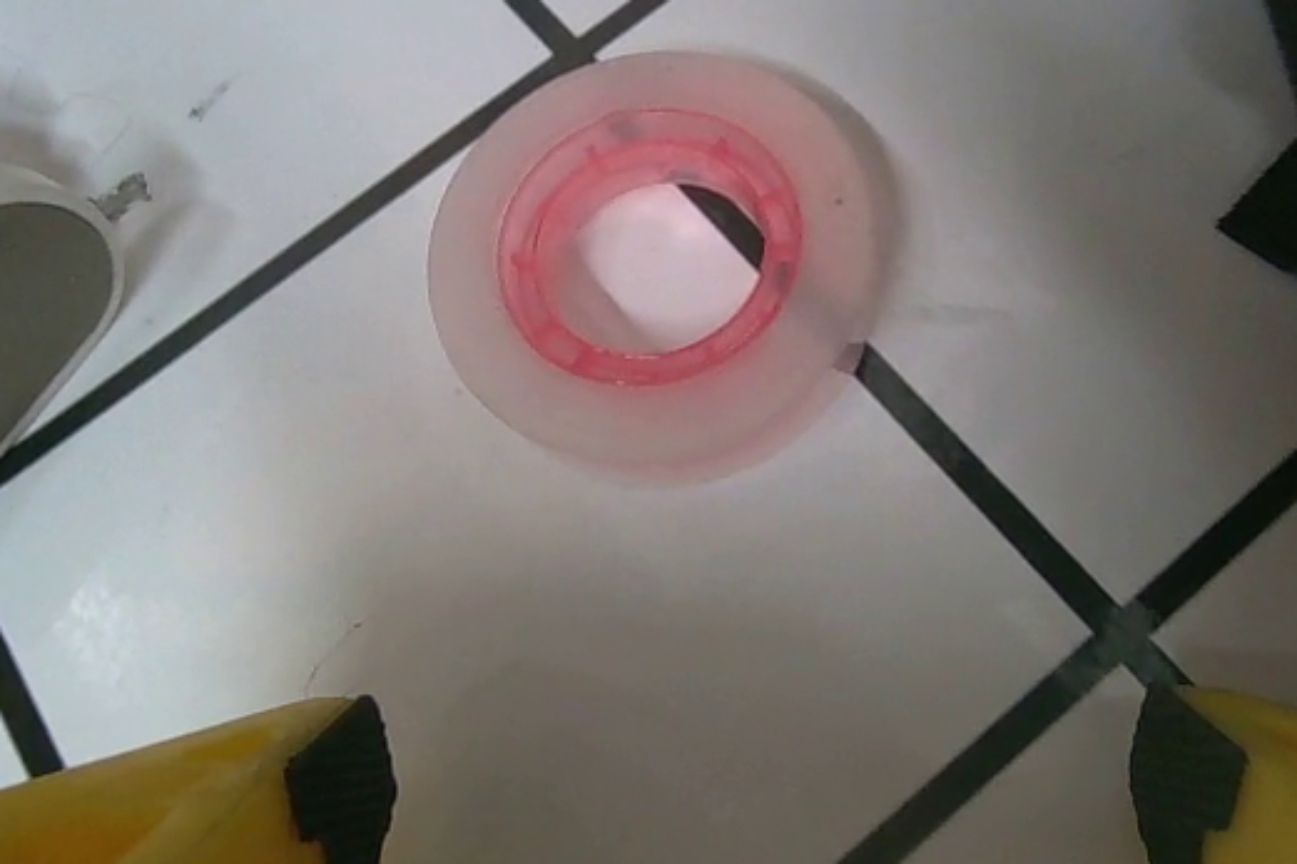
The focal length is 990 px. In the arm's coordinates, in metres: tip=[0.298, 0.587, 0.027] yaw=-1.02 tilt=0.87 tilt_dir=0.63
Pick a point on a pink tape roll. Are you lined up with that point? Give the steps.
Pink tape roll: at (665, 262)
Going straight down, the gripper lands at: (768, 751)
Error right in the picture ~ -0.011 m
Error up in the picture ~ 0.057 m
Picture right, in the arm's axes = (cos(yaw), sin(yaw)) = (cos(-1.02), sin(-1.02)) = (0.523, -0.852)
Picture up, in the arm's axes = (-sin(yaw), cos(yaw)) = (0.852, 0.523)
Move = error right * picture right + error up * picture up = -0.011 * (0.523, -0.852) + 0.057 * (0.852, 0.523) = (0.043, 0.039) m
Target = tip + move = (0.298, 0.587) + (0.043, 0.039) = (0.341, 0.626) m
Length of the move = sqrt(0.043**2 + 0.039**2) = 0.058 m
Lined up (within 0.02 m)? 0.058 >= 0.02, so no
